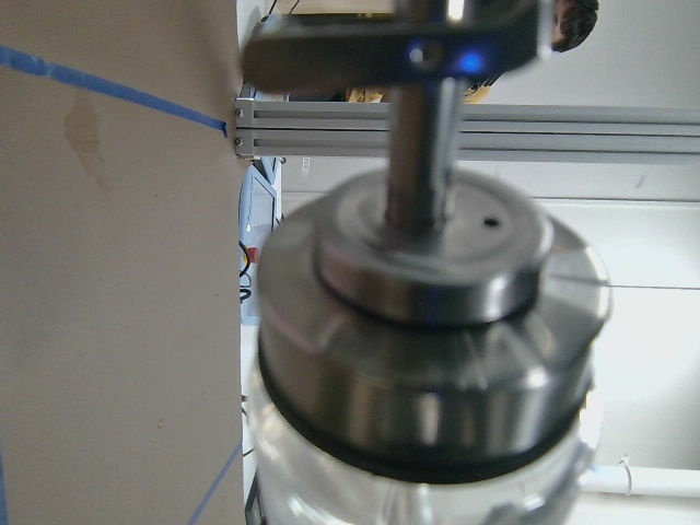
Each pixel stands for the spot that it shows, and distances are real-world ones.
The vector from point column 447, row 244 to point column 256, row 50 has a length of 7.9 cm.
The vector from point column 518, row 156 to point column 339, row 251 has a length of 49.0 cm.
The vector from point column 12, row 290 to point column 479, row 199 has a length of 23.9 cm.
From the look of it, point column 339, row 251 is 15.5 cm from the camera.
